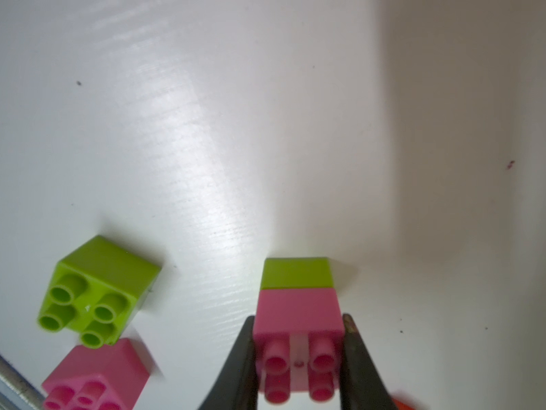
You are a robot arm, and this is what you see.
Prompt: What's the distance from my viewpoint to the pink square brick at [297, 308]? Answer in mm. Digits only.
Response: 83

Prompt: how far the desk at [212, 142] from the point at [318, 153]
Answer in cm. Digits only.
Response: 4.4

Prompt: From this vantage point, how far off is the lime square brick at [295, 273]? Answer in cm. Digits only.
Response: 10.2

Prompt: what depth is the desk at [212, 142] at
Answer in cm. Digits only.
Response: 9.6

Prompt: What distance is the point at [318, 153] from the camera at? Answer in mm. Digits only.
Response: 96

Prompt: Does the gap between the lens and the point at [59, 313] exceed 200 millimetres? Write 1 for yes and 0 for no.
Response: 0

